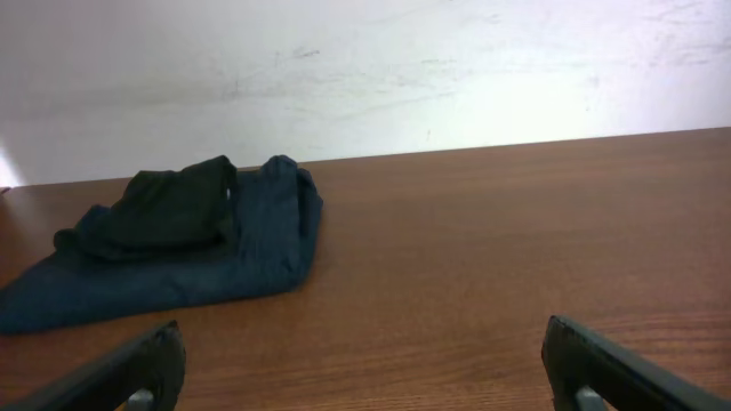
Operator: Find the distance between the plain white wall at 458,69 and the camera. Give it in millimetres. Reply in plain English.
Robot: The plain white wall at 458,69 lies at roughly 569 millimetres from the camera.
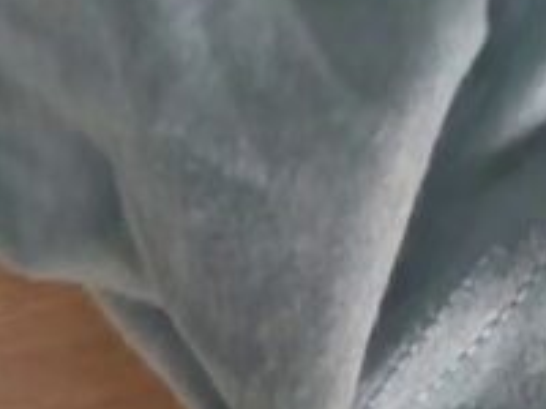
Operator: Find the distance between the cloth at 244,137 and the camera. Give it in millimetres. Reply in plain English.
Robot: The cloth at 244,137 lies at roughly 132 millimetres from the camera.
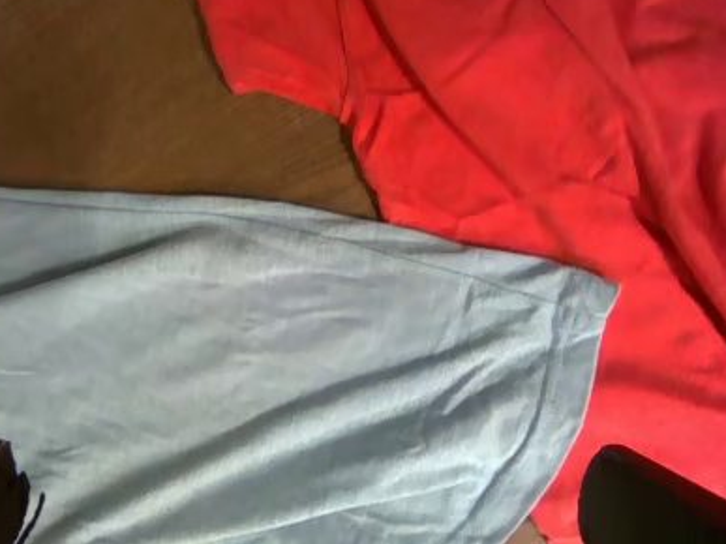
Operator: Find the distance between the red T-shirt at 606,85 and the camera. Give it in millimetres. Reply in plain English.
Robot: The red T-shirt at 606,85 lies at roughly 296 millimetres from the camera.
